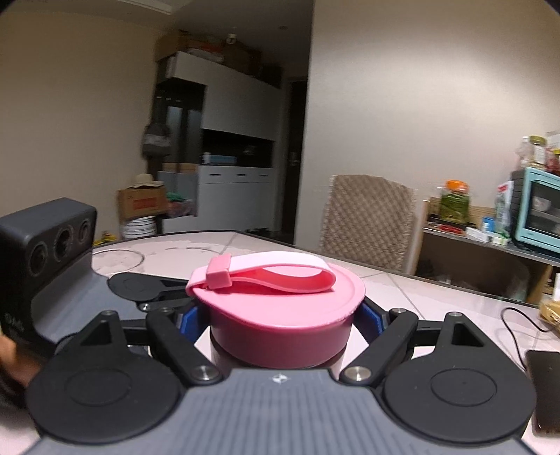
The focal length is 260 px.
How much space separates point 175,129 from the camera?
2.301 m

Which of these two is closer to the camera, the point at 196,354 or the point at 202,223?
the point at 196,354

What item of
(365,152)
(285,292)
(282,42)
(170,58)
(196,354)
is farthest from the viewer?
(282,42)

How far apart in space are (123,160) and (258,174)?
1.542 metres

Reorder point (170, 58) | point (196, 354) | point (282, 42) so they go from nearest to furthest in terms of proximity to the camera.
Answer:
1. point (196, 354)
2. point (170, 58)
3. point (282, 42)

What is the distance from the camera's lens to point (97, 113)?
160.9 cm

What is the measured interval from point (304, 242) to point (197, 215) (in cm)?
126.7

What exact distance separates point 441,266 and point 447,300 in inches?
28.55

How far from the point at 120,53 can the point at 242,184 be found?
193.9 cm

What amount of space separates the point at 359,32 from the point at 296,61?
1.877 m

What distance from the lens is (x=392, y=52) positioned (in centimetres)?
104.2

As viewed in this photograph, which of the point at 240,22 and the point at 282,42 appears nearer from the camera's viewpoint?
the point at 240,22

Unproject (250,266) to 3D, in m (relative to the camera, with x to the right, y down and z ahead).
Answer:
(-0.015, 0.015, 0.122)

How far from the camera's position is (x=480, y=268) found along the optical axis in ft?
3.032

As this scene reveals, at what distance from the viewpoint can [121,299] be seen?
0.144 meters

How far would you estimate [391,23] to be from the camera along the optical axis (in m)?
0.990

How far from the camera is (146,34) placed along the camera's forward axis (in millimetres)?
1661

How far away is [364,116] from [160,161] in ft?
6.430

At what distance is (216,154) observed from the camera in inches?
107.34

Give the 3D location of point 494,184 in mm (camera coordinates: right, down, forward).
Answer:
(990, -239, 901)

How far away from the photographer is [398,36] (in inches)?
39.20

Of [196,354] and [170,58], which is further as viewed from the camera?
[170,58]

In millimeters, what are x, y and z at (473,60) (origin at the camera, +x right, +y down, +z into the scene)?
(954, -879, 806)
